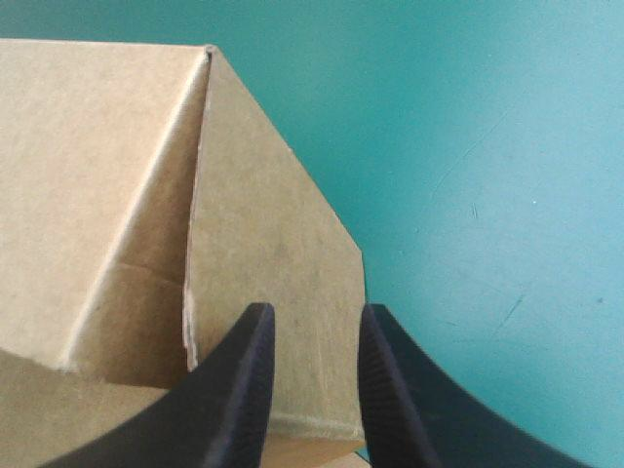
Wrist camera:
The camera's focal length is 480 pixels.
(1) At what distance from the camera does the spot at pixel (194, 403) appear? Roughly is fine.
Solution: 8 cm.
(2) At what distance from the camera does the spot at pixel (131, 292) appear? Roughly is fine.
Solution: 10 cm.
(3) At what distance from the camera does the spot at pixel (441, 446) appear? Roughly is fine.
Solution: 6 cm.
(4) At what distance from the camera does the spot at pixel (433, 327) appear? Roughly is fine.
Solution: 26 cm.
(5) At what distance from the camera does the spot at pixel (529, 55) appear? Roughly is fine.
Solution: 29 cm.
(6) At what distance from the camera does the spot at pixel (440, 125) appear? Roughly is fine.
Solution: 29 cm.
